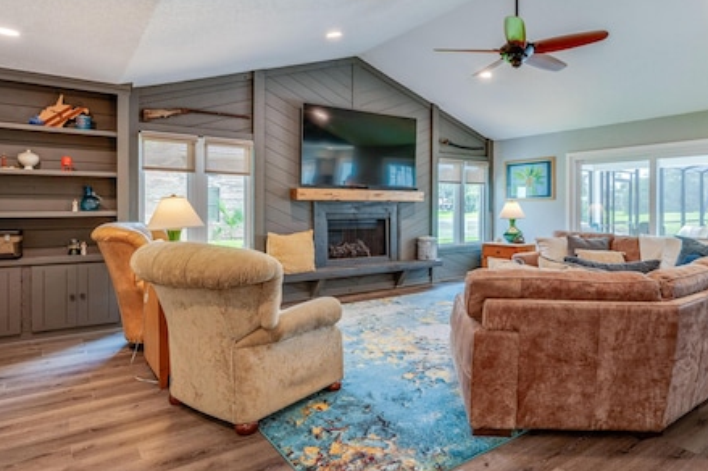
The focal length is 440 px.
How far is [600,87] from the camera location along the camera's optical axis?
4877 millimetres

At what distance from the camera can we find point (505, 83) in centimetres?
541

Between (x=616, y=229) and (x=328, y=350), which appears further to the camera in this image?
(x=616, y=229)

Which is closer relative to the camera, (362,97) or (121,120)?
(121,120)

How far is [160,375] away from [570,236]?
14.4ft

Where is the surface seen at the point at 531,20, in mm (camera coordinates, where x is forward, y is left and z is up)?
(4033, -1762, 2134)

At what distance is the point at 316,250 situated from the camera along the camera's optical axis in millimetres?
5699

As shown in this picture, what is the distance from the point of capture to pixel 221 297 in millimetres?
2346

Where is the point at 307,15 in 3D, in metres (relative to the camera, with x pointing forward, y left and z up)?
(3.51, 0.37, 1.81)

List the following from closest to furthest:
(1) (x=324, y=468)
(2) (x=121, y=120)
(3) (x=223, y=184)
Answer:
(1) (x=324, y=468), (2) (x=121, y=120), (3) (x=223, y=184)

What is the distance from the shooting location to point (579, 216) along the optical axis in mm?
6214

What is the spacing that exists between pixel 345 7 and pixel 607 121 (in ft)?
13.7

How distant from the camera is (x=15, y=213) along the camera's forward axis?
4045 millimetres

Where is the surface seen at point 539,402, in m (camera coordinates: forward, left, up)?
(2.22, -0.97, -0.86)

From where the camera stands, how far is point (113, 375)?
11.0 feet

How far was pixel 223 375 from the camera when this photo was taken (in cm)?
247

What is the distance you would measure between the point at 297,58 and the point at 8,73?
262cm

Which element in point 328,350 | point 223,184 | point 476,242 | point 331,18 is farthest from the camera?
point 476,242

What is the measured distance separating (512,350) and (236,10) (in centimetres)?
283

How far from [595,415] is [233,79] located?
4.86m

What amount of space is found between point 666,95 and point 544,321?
14.0 ft

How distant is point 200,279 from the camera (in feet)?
7.37
